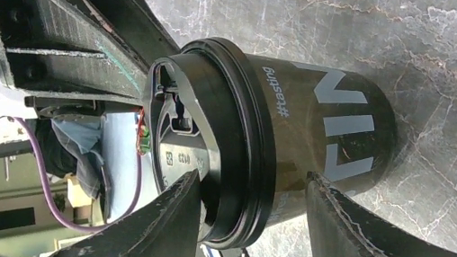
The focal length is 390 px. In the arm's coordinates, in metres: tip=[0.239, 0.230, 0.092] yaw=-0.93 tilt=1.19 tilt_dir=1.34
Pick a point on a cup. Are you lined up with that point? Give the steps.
Cup: at (309, 134)
Going straight down, the gripper lands at: (363, 164)
Error right in the image ≈ 0.010 m (as if seen from straight overhead; perspective puts the point's pixel left of the landing spot)
Error up in the image ≈ 0.018 m
Image right, in the arm's axes = (cos(yaw), sin(yaw)) = (cos(-0.93), sin(-0.93)) = (0.598, -0.802)
Image up, in the arm's axes = (-sin(yaw), cos(yaw)) = (0.802, 0.598)
Move = error right × image right + error up × image up = 0.010 × (0.598, -0.802) + 0.018 × (0.802, 0.598) = (0.020, 0.003) m
Target = tip + move = (0.239, 0.230) + (0.020, 0.003) = (0.259, 0.233) m
Distance to move = √(0.020² + 0.003²) = 0.02022 m
Lined up (within 0.02 m)? 0.02022 ≥ 0.02, so no
